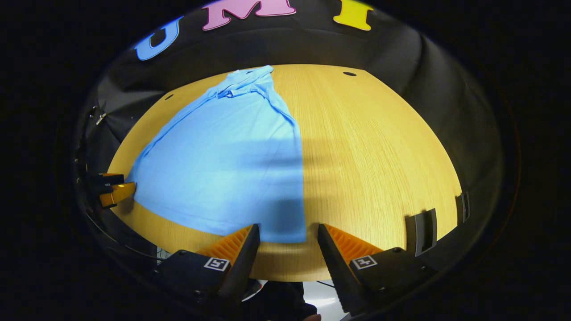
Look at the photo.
Is distance camera to the shirt located at (227, 165) smaller than 400 mm? Answer in JSON.
=> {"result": true}
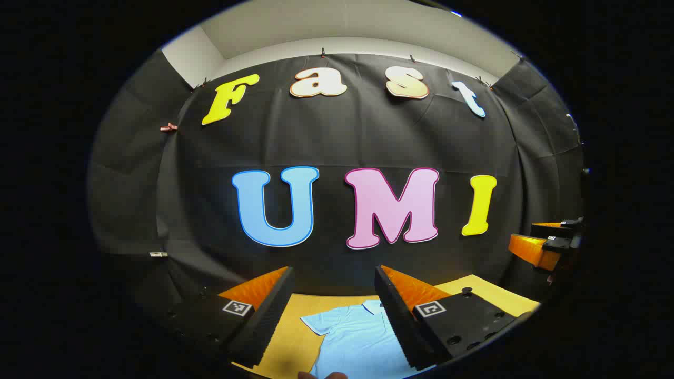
Is distance camera to the black cloth booth wall located at (337, 142) smaller than 990 mm? Answer in JSON.
=> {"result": true}
